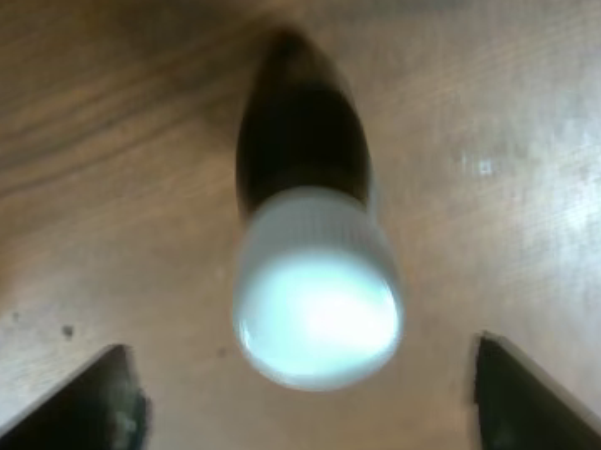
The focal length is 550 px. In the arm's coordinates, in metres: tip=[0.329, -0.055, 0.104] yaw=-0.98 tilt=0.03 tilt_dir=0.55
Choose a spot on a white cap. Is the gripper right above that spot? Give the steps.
White cap: pixel (317, 296)
Where the gripper would land: (280, 370)
Error right in the image ≈ 0.006 m
Error up in the image ≈ 0.016 m
Image right, in the arm's axes = (cos(yaw), sin(yaw)) = (cos(-0.98), sin(-0.98)) = (0.557, -0.830)
Image up, in the arm's axes = (-sin(yaw), cos(yaw)) = (0.830, 0.557)
Move = error right * image right + error up * image up = 0.006 * (0.557, -0.830) + 0.016 * (0.830, 0.557) = (0.017, 0.004) m
Target = tip + move = (0.329, -0.055) + (0.017, 0.004) = (0.346, -0.051) m
Length of the move = sqrt(0.017^2 + 0.004^2) = 0.017 m
Lined up (within 0.02 m)? 0.017 < 0.02, so yes
